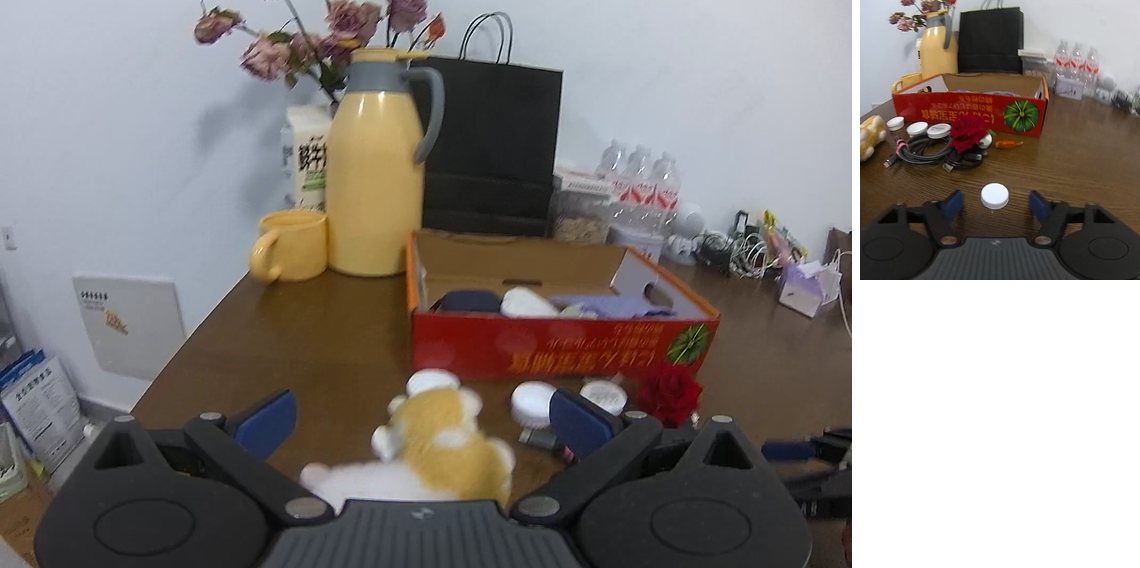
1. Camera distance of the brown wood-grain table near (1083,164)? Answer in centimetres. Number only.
22.2
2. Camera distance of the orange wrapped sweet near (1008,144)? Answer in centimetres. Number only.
24.2
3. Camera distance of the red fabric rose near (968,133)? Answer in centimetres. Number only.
20.0
